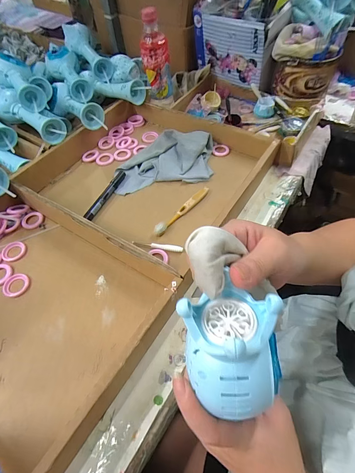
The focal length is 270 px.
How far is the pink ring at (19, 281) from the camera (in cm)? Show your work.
Opposite edges: (2, 285), (30, 285)
Physical span parallel to the image plane ≈ 4.2 cm
Apparent span = 30 − 2 = 28 px
Distance = focal length × physical span ÷ apparent span = 270 × 4.2 ÷ 28 = 40.5 cm
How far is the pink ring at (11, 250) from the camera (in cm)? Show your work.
Opposite edges: (0, 253), (25, 253)
Physical span parallel to the image plane ≈ 4.3 cm
Apparent span = 25 − 0 = 25 px
Distance = focal length × physical span ÷ apparent span = 270 × 4.3 ÷ 25 = 46.4 cm
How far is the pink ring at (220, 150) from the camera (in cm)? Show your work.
Opposite edges: (212, 150), (229, 150)
Physical span parallel to the image plane ≈ 3.7 cm
Apparent span = 229 − 212 = 17 px
Distance = focal length × physical span ÷ apparent span = 270 × 3.7 ÷ 17 = 58.8 cm
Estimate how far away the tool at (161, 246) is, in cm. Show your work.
Opposite edges: (133, 243), (183, 249)
Physical span parallel to the image plane ≈ 8.2 cm
Apparent span = √((183 − 133)² + (249 − 243)²) = 50 px
Distance = focal length × physical span ÷ apparent span = 270 × 8.2 ÷ 50 = 44.3 cm
